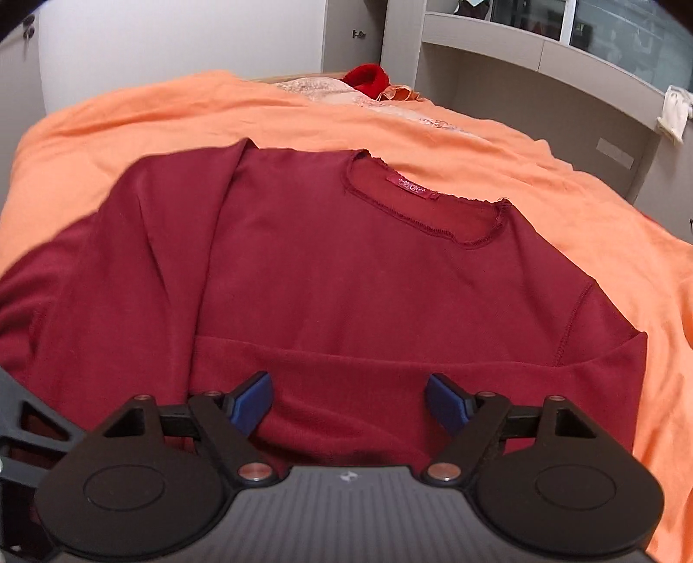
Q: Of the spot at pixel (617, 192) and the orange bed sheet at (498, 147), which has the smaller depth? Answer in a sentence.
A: In this photo, of the spot at pixel (617, 192) and the orange bed sheet at (498, 147), the one closer to the camera is the orange bed sheet at (498, 147).
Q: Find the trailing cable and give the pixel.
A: I'd need a view that shows the trailing cable, and this one doesn't.
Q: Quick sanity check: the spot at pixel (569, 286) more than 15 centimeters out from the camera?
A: Yes
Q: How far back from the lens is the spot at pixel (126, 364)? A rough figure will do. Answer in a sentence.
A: The distance from the camera to the spot at pixel (126, 364) is 13 centimeters.
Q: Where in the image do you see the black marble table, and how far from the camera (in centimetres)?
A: I don't see the black marble table anywhere in the frame.
